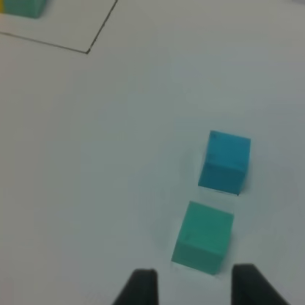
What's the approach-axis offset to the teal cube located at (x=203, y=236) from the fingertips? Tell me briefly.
0.214 m ahead.
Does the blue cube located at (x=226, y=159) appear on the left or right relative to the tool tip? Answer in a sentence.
That's right.
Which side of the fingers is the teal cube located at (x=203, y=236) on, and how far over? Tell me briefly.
Should be 0.021 m to the right.
